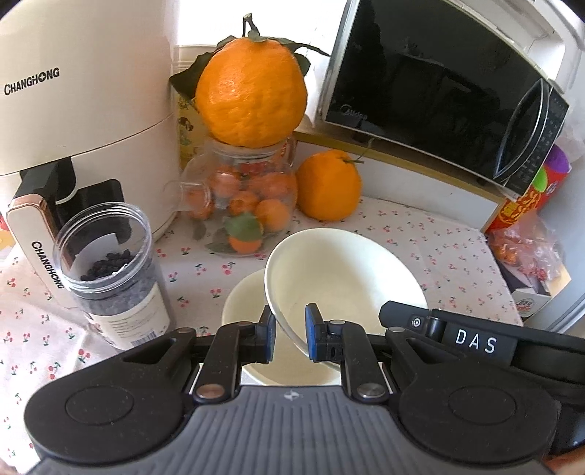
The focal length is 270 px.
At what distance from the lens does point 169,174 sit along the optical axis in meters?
0.25

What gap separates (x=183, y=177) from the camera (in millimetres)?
254

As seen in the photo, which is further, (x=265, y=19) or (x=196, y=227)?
(x=265, y=19)

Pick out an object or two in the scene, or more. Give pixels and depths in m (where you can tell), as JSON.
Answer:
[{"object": "cream air fryer", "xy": [73, 102]}, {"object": "microwave", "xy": [439, 84], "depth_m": 0.287}, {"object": "big leafy orange", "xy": [252, 91], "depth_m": 0.169}, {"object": "glass jar", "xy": [245, 197]}, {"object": "red box", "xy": [527, 197]}]

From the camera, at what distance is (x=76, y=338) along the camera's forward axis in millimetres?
186

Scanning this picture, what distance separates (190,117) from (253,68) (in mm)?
190

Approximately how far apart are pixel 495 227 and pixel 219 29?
2.844 ft

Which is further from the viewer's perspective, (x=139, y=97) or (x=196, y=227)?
(x=196, y=227)

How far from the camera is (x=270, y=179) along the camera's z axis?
0.28 m

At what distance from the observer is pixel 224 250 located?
290mm

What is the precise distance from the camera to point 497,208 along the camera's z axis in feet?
1.56

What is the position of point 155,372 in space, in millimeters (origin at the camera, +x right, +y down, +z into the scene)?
(-37, 34, 63)

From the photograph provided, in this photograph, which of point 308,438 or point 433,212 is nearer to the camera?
point 308,438

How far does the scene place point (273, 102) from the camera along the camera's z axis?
0.582 ft

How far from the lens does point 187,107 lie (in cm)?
30.5

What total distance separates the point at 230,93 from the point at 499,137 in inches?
17.29

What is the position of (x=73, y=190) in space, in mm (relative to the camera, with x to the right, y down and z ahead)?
(-176, -47, 166)

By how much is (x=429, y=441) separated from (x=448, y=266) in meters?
0.40
